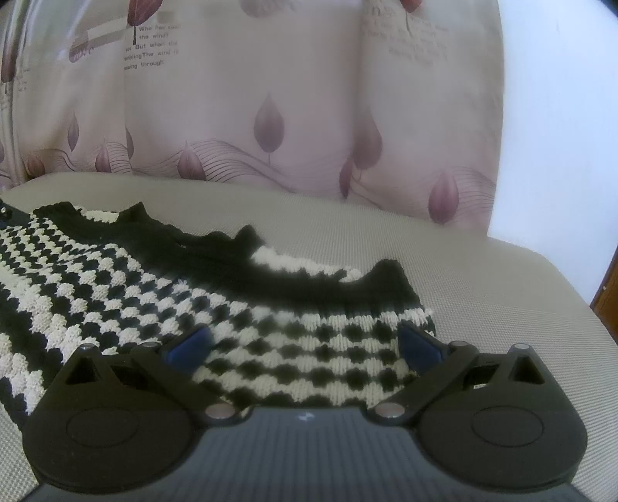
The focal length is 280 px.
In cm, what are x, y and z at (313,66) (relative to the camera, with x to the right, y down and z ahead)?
(1.7, -28.4, 36.8)

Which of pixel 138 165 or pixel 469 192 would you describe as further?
pixel 138 165

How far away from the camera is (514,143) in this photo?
339mm

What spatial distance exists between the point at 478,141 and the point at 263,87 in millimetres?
346

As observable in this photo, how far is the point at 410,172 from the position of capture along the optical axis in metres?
0.40

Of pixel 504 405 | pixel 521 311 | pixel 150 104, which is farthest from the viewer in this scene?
pixel 150 104

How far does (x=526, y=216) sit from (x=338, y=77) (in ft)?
1.29

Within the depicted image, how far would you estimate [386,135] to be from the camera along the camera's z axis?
37.7 centimetres

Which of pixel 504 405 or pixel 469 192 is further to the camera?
pixel 469 192

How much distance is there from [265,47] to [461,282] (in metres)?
0.43

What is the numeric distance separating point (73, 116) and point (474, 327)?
0.82 meters

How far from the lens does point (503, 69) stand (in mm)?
280

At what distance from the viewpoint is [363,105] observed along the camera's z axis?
0.36 metres

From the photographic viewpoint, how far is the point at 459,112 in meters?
0.34

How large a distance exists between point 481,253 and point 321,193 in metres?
0.27

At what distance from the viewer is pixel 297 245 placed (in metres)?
0.31

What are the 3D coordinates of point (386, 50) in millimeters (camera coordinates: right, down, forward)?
(117, -281, 312)

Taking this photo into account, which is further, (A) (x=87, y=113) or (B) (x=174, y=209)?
(A) (x=87, y=113)

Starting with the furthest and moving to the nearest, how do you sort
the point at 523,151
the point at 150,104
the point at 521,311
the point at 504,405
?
1. the point at 150,104
2. the point at 523,151
3. the point at 521,311
4. the point at 504,405

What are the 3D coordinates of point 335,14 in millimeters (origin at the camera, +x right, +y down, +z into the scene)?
(50, -357, 314)

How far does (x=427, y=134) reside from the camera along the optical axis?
365 millimetres

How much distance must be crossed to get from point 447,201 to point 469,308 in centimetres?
23.1

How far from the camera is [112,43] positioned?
0.36m
